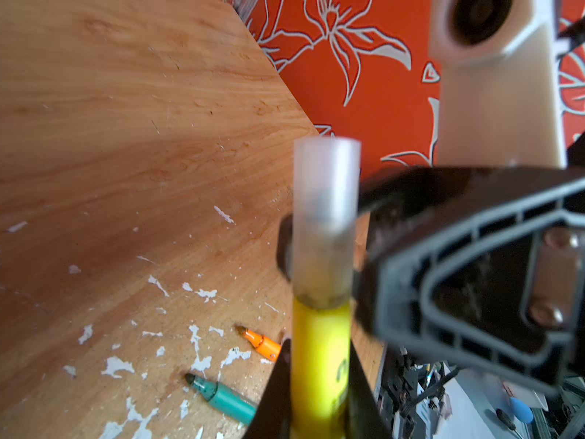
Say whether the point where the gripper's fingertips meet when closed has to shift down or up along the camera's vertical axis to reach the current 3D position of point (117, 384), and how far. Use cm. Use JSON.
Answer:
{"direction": "down", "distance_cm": 5.8}

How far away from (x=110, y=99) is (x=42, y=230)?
0.152 metres

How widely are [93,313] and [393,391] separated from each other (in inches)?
14.50

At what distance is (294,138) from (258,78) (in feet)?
0.469

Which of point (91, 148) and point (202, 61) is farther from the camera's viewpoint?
point (202, 61)

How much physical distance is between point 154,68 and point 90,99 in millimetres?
109

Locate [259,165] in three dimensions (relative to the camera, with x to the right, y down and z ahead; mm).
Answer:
(-50, -80, 389)

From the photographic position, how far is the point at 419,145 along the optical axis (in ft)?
1.872

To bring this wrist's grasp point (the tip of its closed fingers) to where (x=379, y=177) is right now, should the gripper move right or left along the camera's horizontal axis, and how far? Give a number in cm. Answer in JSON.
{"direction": "right", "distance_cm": 2.9}

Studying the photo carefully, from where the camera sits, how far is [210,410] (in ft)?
0.691

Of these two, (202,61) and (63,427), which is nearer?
(63,427)

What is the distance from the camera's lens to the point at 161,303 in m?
0.221

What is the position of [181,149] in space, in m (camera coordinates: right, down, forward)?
(-0.132, -0.079, 0.305)

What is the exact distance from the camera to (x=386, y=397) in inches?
13.58

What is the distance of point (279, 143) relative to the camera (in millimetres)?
456

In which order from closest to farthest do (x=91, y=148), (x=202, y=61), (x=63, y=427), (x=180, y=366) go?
(x=63, y=427) → (x=180, y=366) → (x=91, y=148) → (x=202, y=61)

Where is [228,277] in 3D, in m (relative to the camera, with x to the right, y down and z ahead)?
(-0.067, 0.058, 0.272)

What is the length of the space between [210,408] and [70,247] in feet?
0.523

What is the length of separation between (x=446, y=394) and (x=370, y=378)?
215 millimetres

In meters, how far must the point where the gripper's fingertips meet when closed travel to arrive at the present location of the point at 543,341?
0.074

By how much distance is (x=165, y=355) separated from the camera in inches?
8.18

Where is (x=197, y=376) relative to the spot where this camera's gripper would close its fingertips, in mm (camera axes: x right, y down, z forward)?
(-81, 68, 110)

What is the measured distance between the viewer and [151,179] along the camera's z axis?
0.871 feet

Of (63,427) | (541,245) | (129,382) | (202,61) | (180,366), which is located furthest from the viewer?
(202,61)

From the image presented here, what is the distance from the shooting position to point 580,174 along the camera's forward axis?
2.53 inches

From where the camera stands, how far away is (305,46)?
2.022ft

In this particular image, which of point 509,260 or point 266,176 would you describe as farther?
point 266,176
